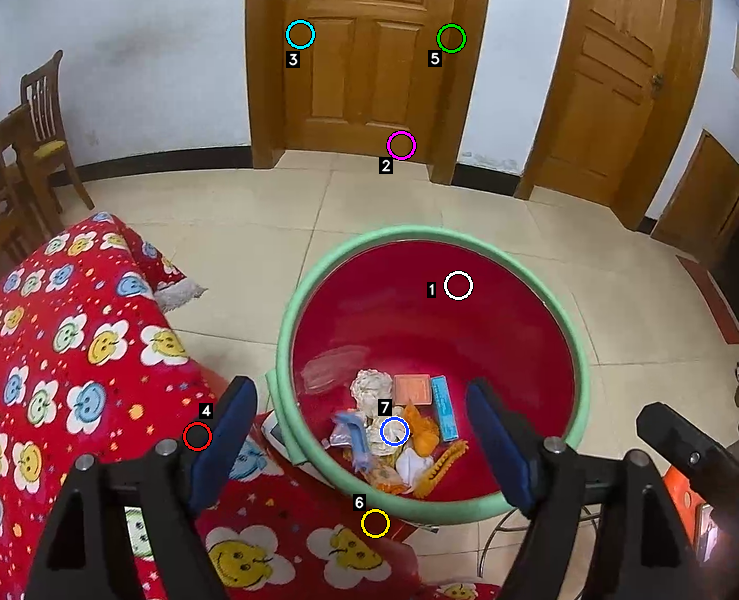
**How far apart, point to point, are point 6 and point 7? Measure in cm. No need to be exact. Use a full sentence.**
distance from point 6 to point 7 is roughly 13 centimeters

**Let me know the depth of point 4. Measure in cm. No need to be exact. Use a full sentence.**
Point 4 lies at roughly 7 centimeters from the camera.

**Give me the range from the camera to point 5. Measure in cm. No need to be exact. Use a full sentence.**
In camera coordinates, point 5 has a depth of 108 centimeters.

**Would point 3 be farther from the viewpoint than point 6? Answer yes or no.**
Yes.

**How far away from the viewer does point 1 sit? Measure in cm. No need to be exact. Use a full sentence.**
The estimated depth of point 1 from the camera is 32 centimeters.

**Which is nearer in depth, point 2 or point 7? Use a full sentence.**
Depth-wise, of point 2 and point 7, the nearer is point 7.

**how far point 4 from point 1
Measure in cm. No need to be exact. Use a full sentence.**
The real-world distance between point 4 and point 1 is approximately 29 centimeters.

